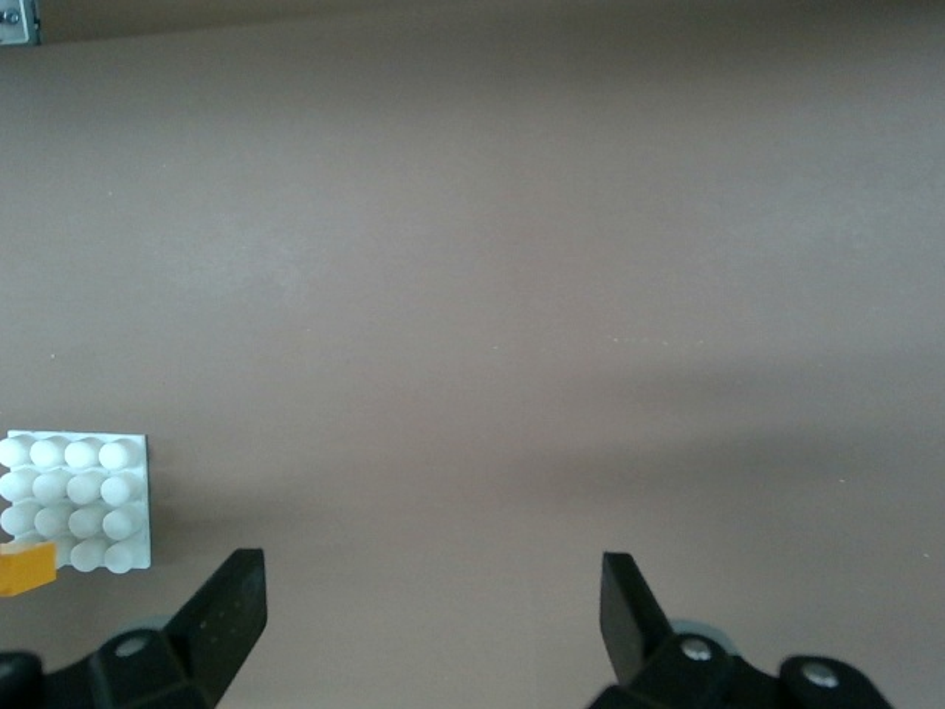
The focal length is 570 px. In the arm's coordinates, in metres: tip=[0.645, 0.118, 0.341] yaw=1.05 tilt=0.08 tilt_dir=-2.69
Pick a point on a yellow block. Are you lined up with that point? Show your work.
Yellow block: pixel (22, 567)
Going straight down, the gripper lands at: (485, 396)
Error right in the picture ≈ -0.308 m
Error up in the picture ≈ -0.095 m
Picture right, in the arm's axes = (cos(yaw), sin(yaw)) = (cos(1.05), sin(1.05)) = (0.498, 0.867)
Picture up, in the arm's axes = (-sin(yaw), cos(yaw)) = (-0.867, 0.498)
Move = error right × picture right + error up × picture up = -0.308 × (0.498, 0.867) + (-0.095) × (-0.867, 0.498) = (-0.071, -0.314) m
Target = tip + move = (0.645, 0.118) + (-0.071, -0.314) = (0.574, -0.196) m
Distance to move = √((-0.071)² + (-0.314)²) = 0.322 m
Lined up (within 0.02 m)? 0.322 ≥ 0.02, so no
